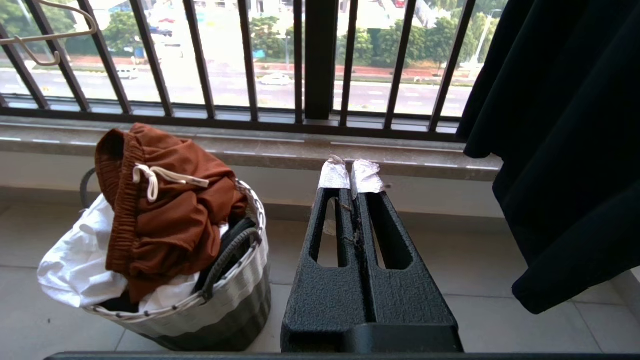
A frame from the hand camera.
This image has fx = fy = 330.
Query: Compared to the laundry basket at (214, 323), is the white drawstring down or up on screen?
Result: up
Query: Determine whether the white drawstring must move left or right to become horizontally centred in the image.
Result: right
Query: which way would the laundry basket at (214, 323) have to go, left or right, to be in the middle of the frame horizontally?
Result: right
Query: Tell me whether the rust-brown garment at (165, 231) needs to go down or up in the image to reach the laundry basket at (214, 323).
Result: down
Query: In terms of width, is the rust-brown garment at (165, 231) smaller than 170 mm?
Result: no
